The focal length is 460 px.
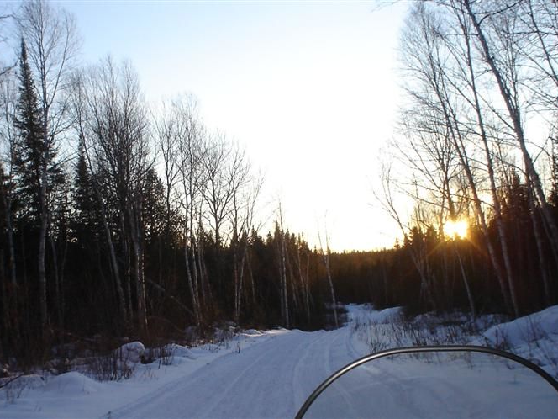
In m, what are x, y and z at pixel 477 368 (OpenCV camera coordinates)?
(0.86, 0.69, 1.99)

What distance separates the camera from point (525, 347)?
9.05 m

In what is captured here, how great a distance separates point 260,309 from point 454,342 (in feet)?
74.4

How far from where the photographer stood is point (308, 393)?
24.5 feet

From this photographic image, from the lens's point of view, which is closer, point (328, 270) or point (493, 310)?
point (493, 310)

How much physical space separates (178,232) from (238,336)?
14.5m

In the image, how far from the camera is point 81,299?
19686 millimetres

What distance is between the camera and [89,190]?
31.7m

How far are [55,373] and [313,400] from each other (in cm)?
1003

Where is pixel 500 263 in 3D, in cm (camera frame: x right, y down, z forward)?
(1312, 321, 2714)

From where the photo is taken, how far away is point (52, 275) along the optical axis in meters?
30.4

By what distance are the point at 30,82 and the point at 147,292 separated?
1199 centimetres

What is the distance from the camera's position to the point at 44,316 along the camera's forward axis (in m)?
13.9

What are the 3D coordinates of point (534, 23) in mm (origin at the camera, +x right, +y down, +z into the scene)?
(7536, -5500, 13517)

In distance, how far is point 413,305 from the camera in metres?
33.8

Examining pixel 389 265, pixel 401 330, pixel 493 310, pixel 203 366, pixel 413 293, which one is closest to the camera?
pixel 203 366

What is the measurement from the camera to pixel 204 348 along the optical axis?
1670cm

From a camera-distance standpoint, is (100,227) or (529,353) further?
(100,227)

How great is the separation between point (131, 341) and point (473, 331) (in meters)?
11.1

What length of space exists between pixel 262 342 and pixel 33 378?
12.3 m

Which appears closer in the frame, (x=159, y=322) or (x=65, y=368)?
(x=65, y=368)

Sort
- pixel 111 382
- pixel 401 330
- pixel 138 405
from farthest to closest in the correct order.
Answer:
1. pixel 401 330
2. pixel 111 382
3. pixel 138 405

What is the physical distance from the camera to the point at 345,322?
44.5m
